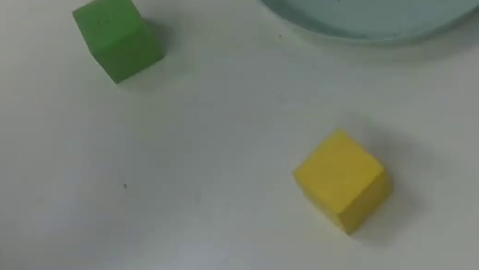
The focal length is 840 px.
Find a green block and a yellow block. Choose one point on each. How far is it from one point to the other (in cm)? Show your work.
Green block: pixel (125, 47), depth ≈ 49.3 cm
Yellow block: pixel (344, 179), depth ≈ 42.9 cm
Gap across the image ≈ 14.8 cm
Depth gap = 49.3 − 42.9 = 6.4 cm
Straight-line distance = √(gap across the image² + depth gap²) = √(14.8² + 6.4²) = 16.1 cm
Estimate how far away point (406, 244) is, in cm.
44.7
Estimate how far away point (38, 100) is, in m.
0.524
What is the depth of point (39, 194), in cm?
50.1
